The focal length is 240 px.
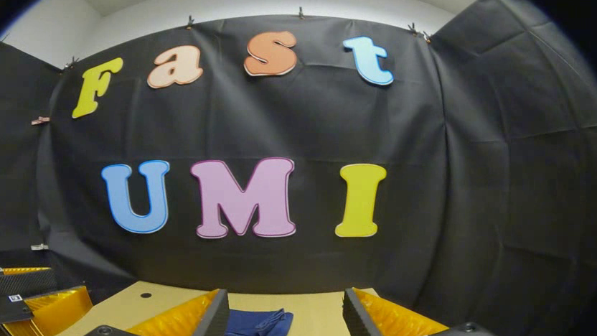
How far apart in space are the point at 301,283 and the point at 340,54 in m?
1.083

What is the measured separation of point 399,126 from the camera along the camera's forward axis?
845 mm

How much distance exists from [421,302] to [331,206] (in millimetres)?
670

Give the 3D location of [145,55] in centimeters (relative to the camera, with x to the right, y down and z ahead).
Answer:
(-68.9, -62.5, 77.1)

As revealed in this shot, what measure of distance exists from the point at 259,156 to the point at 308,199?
24.8 cm

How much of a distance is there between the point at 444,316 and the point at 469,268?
0.260 meters

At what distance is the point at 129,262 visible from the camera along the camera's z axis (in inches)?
29.29

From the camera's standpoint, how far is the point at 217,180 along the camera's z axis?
2.554 ft

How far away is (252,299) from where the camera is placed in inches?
29.89

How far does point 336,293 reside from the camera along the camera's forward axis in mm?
818

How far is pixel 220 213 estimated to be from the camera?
0.784 m

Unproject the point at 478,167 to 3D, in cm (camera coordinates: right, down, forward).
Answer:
(69.9, -2.5, 68.6)

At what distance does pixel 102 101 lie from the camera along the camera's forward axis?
0.725 metres

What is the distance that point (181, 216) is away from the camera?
0.762m

